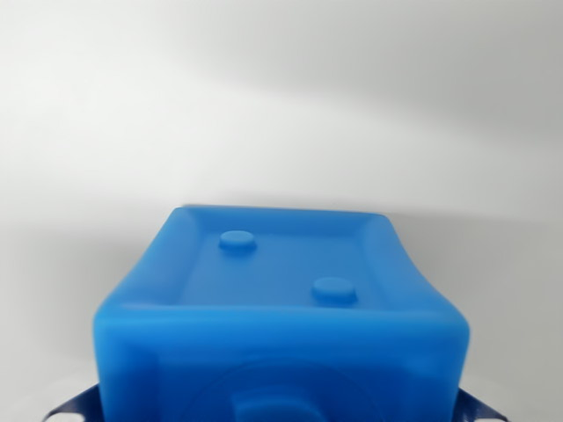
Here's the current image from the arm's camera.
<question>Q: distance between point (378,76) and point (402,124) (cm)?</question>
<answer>Approx. 1.3 cm</answer>
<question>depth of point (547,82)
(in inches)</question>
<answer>Approx. 4.1 in</answer>
